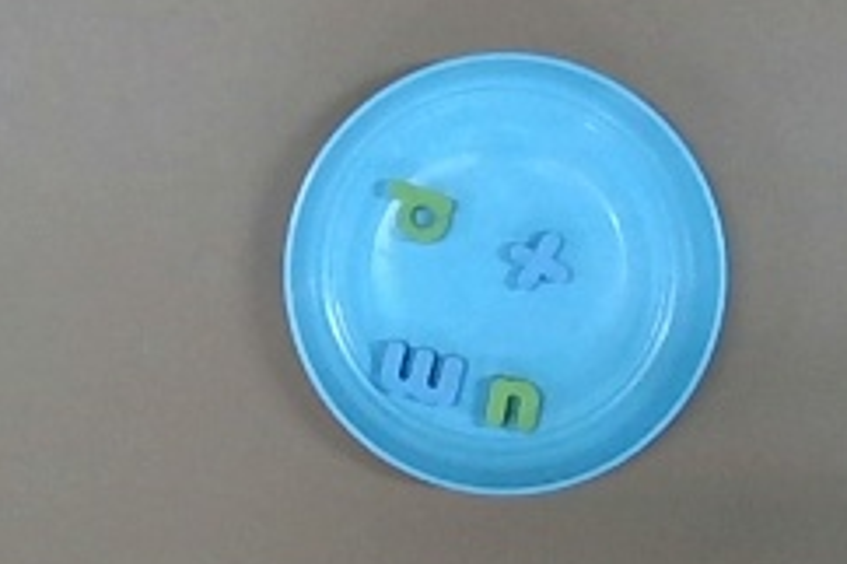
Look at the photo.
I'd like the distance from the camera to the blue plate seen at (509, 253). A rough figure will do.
Looking through the camera, the blue plate seen at (509, 253) is about 63 centimetres away.
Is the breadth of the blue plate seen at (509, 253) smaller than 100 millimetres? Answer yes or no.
No.
